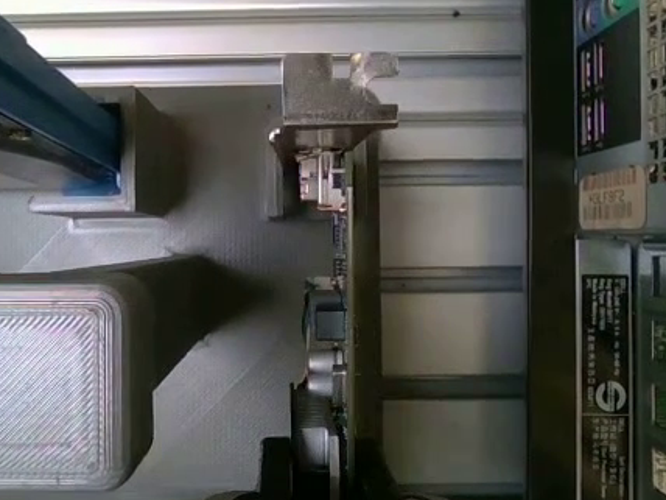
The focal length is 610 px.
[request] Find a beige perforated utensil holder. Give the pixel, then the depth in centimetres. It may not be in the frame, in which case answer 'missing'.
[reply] missing
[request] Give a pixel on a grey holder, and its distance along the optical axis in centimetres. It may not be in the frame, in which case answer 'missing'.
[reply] x=212, y=231, 21.8 centimeters
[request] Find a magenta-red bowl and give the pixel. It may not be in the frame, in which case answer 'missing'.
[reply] missing
